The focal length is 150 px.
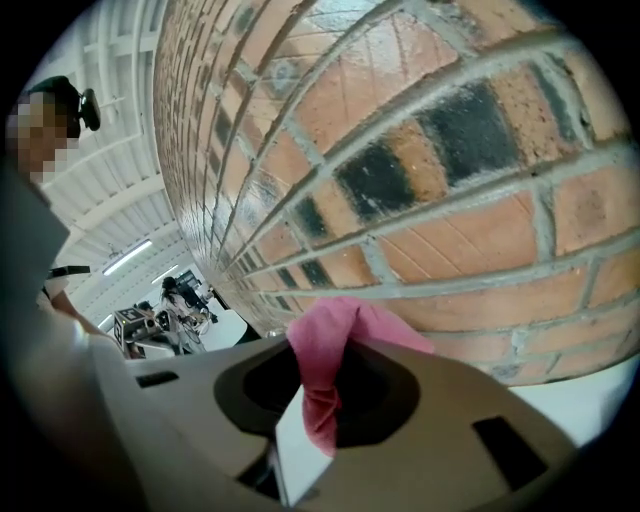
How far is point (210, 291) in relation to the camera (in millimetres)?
3081

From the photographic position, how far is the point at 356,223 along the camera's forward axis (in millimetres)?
122

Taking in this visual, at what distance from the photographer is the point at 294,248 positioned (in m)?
0.195

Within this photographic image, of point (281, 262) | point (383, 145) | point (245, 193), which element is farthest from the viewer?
point (281, 262)

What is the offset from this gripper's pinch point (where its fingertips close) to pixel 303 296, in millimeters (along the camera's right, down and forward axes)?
(-21, 22, 151)

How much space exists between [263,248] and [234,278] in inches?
17.48

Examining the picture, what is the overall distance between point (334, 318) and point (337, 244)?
0.246ft

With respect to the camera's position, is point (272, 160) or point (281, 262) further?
point (281, 262)

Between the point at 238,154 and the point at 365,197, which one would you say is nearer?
the point at 365,197

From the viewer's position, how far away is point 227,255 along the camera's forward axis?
0.455 metres

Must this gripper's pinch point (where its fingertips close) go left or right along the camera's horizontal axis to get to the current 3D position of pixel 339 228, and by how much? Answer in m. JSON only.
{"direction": "right", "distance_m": 0.025}

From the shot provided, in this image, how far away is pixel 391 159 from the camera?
0.080m

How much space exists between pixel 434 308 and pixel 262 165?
228 millimetres

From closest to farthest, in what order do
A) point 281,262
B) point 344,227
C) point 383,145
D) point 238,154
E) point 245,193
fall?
1. point 383,145
2. point 344,227
3. point 238,154
4. point 245,193
5. point 281,262

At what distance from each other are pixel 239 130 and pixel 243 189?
0.080m

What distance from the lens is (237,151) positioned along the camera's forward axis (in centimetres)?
15.8

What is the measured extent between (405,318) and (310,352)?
0.391ft

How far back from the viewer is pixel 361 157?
0.091 meters

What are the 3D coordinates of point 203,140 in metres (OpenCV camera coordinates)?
(-0.212, -0.208, 0.196)

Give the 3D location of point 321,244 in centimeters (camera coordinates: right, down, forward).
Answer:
(0.2, -1.0, 16.0)

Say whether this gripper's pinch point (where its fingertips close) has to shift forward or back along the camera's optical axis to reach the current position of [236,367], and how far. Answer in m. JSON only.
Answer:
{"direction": "back", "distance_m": 0.055}

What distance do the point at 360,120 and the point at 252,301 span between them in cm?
67.7

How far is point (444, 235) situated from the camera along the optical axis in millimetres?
84

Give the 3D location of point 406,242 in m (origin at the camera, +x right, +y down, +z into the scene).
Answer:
(0.066, -0.009, 0.104)

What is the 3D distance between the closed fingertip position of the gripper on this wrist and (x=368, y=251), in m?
0.078

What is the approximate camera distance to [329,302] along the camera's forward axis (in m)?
0.104

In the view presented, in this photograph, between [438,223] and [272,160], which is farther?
[272,160]
